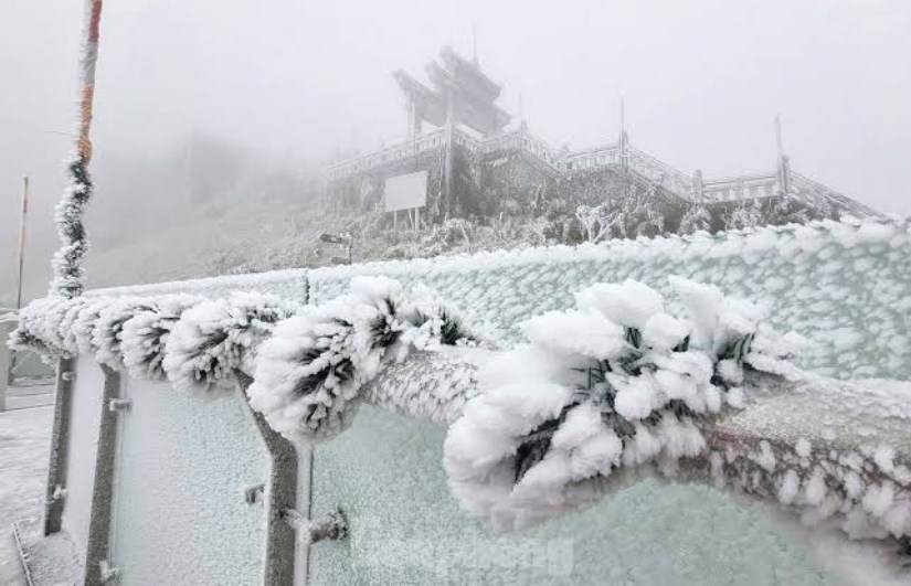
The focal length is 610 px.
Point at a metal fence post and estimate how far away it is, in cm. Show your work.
Location: (59, 446)
Edge pixels: (48, 534), (67, 358)
Apparent size = √((67 - 48)² + (534 - 358)²) = 177 px
Actual size ≈ 90.0 cm
Depth = focal length · actual size / apparent size = 610 · 90.0 / 177 = 310.2 cm
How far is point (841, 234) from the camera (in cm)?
107.8
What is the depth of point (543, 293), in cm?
139.1
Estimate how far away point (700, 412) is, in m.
0.785
